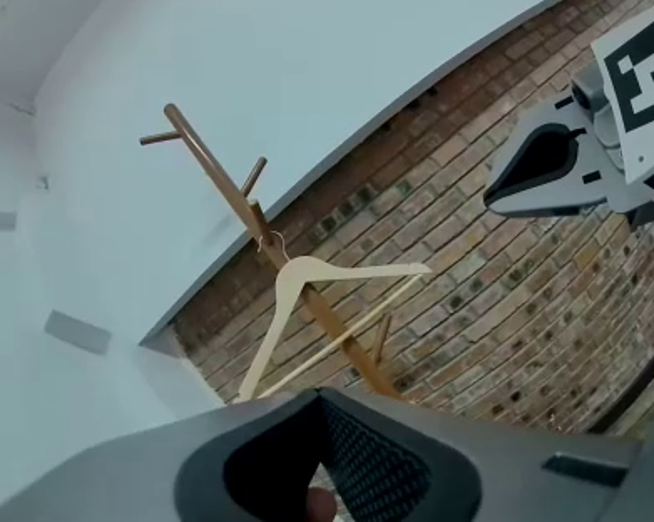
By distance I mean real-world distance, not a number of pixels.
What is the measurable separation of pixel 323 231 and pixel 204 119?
0.463m

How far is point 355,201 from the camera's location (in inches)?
27.36

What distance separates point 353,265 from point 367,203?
0.579 ft

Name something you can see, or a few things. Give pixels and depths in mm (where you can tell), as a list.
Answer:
- rack (213, 173): 433 mm
- hanger (298, 276)

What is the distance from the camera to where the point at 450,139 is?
64.2 centimetres

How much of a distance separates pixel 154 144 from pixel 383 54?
2.261 ft

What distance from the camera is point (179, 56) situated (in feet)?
2.001

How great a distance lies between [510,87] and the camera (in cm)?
59.7

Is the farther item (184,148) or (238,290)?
(238,290)

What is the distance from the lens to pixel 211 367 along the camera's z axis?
0.807m

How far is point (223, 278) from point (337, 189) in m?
0.451

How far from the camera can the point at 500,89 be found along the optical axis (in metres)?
0.603

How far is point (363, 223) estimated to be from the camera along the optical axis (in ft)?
2.284

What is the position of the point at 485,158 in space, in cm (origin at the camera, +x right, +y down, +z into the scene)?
(44.7, -29.1, 62.9)

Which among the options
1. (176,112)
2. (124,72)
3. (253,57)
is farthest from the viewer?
(124,72)

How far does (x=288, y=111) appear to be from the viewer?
567 millimetres

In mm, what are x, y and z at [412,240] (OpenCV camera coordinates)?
(234, -58, 677)

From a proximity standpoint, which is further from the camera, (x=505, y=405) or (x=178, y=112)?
(x=505, y=405)
